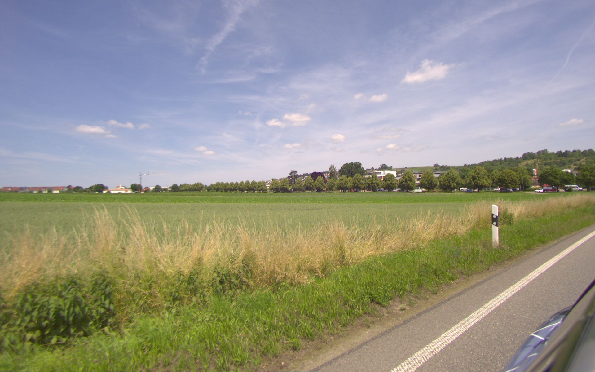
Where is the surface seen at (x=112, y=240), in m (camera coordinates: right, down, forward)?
(-4.77, 1.47, 8.11)

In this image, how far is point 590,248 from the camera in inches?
280

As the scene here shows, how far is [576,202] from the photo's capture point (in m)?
17.2

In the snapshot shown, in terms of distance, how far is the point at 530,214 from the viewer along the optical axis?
12951mm

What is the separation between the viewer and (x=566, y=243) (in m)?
7.76

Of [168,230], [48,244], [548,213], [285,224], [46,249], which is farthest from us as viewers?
[548,213]

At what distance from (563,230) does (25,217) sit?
2108 cm

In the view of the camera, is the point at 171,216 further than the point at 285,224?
Yes

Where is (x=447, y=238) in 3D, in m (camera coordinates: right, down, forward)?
(4.08, 1.42, 8.13)

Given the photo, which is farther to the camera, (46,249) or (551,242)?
(551,242)

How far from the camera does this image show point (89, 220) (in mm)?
13770

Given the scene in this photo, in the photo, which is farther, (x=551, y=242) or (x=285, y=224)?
(x=285, y=224)

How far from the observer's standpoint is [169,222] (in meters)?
13.2

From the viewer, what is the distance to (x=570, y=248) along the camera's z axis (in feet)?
23.5

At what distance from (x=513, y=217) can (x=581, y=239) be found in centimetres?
284

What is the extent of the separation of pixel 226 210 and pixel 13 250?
13046mm

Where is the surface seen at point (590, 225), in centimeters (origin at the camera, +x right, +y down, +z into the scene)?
(1098, 152, 1138)

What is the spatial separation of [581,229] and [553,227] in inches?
53.1

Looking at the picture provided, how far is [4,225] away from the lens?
11.6m

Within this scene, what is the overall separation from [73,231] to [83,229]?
0.38 metres

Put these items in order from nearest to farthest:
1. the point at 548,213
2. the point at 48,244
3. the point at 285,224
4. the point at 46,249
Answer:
the point at 46,249, the point at 48,244, the point at 285,224, the point at 548,213

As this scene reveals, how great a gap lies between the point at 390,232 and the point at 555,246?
4097 millimetres

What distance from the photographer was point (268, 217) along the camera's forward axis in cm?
1573
